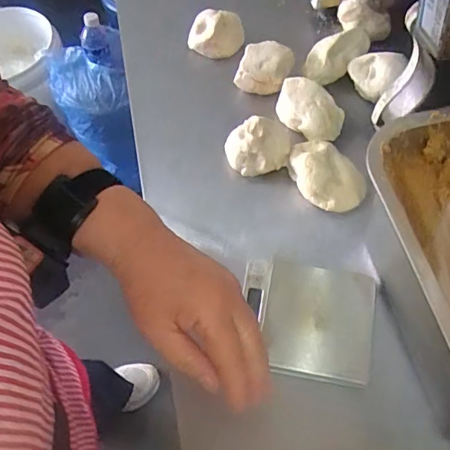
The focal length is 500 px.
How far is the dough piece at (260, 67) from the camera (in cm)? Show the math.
Edges: (275, 41), (255, 94)
True size ≈ 7.1 cm
Apparent size = √((275 − 255)² + (94 − 41)²) = 57 px
Distance from the camera = focal length × true size / apparent size = 500 × 7.1 / 57 = 62.3 cm
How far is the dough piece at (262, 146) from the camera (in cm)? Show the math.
Edges: (224, 146), (291, 146)
True size ≈ 7.6 cm
Apparent size = 291 − 224 = 67 px
Distance from the camera = focal length × true size / apparent size = 500 × 7.6 / 67 = 56.7 cm
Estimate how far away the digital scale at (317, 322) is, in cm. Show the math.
Edges: (242, 291), (376, 291)
True size ≈ 12.4 cm
Apparent size = 376 − 242 = 134 px
Distance from the camera = focal length × true size / apparent size = 500 × 12.4 / 134 = 46.3 cm
